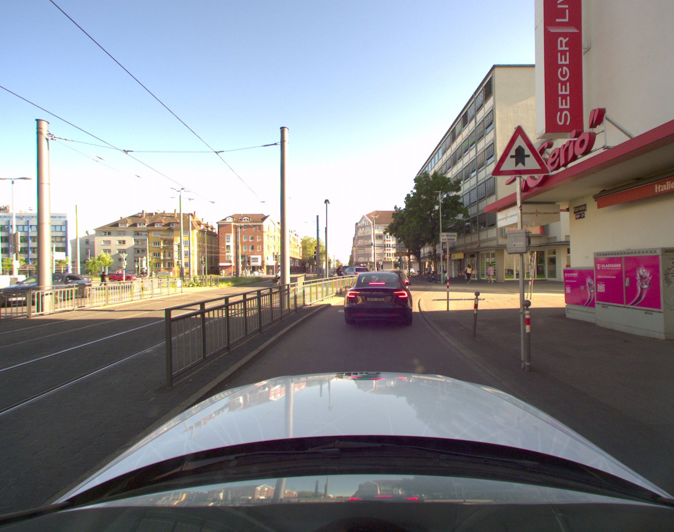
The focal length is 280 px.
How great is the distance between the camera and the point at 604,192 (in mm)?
6036

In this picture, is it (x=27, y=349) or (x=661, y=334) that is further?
(x=27, y=349)

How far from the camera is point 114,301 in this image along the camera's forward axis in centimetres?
1393

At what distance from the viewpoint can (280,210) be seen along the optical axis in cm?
1004

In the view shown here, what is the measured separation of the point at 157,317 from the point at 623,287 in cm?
1208

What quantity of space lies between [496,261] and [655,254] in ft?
70.7

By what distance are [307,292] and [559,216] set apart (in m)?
8.28

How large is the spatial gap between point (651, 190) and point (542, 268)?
23.7 meters

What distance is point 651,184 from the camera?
16.5ft

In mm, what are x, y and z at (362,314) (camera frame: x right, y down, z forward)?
(672, 1212, 6995)

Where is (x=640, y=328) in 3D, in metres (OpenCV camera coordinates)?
(6.15, 1.25, 5.18)

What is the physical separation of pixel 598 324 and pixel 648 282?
155 cm

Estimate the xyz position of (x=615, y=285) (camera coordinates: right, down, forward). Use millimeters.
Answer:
(6148, 433, 5690)

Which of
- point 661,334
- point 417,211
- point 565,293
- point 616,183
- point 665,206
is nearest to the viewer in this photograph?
point 661,334

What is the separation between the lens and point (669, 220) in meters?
5.06

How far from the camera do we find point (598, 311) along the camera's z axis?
20.0 feet

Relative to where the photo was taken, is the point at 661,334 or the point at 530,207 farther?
the point at 530,207

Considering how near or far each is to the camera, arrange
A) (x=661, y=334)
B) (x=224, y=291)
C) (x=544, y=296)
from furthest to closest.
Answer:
(x=224, y=291) > (x=544, y=296) > (x=661, y=334)

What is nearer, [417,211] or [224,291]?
[224,291]

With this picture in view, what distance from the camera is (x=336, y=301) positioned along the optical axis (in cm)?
1209

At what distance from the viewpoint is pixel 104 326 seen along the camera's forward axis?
300 inches

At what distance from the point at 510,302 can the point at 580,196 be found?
505 cm

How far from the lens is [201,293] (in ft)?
58.5
